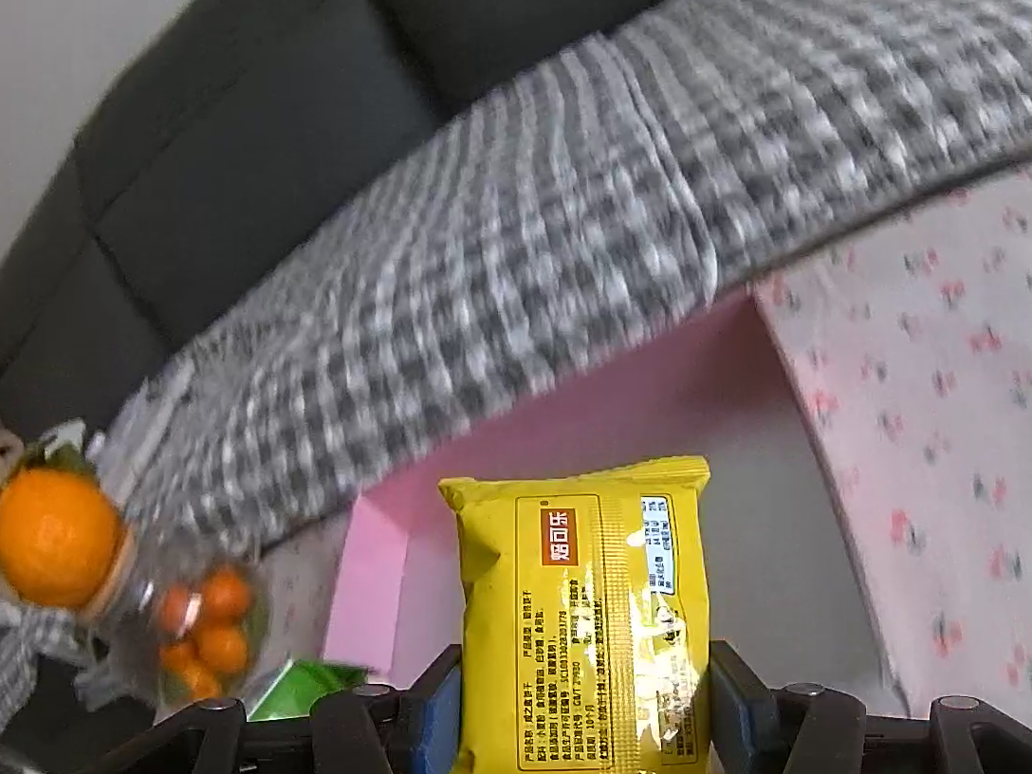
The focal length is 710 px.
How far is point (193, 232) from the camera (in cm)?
86.0
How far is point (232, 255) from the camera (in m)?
0.867
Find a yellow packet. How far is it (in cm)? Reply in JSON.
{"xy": [585, 630], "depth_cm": 12.7}
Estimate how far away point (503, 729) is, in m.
0.120
